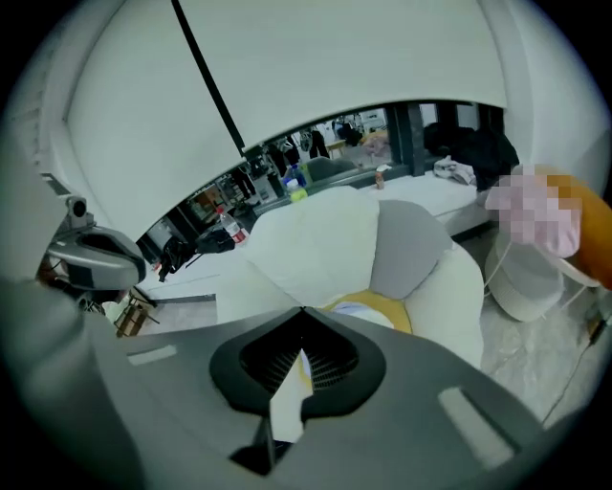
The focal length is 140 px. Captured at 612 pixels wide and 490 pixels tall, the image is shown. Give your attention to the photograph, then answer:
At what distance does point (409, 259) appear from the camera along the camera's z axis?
37.2 centimetres

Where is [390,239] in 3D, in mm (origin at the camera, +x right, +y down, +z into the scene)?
(246, -7, 389)

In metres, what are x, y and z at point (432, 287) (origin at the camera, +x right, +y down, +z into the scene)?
(0.374, 0.135, 0.340)

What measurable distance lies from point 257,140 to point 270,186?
1.936 feet

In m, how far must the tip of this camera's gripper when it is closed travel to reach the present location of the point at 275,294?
0.392

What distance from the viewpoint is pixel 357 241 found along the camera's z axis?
41.8cm

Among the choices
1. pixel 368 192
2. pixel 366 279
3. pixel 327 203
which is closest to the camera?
pixel 327 203

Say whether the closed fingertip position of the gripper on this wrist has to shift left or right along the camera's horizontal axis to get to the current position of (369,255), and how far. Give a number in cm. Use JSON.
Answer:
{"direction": "right", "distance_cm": 20.0}

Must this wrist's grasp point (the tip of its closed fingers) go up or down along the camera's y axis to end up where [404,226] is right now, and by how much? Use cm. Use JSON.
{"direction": "up", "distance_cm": 9.8}

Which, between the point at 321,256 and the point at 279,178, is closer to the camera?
the point at 321,256

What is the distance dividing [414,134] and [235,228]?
101.2 cm

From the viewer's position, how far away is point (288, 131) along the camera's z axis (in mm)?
541

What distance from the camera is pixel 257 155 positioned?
0.647 m

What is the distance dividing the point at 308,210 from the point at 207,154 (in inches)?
23.38

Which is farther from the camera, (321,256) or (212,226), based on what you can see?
(212,226)

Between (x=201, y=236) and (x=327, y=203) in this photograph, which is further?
(x=201, y=236)

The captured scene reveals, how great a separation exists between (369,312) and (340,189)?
1.209 ft

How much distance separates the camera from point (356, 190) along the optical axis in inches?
16.56

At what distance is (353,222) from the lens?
41.1cm

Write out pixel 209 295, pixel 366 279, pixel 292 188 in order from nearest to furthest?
pixel 366 279
pixel 292 188
pixel 209 295

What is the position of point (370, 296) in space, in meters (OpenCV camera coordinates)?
(0.232, 0.196, 0.482)

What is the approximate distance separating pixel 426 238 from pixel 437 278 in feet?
0.412

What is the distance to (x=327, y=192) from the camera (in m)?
0.430

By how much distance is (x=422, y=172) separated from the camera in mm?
632

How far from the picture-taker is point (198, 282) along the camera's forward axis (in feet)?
2.233

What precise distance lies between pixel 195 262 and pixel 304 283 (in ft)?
2.700

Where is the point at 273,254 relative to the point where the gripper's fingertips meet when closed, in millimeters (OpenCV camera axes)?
(-97, -15, 343)
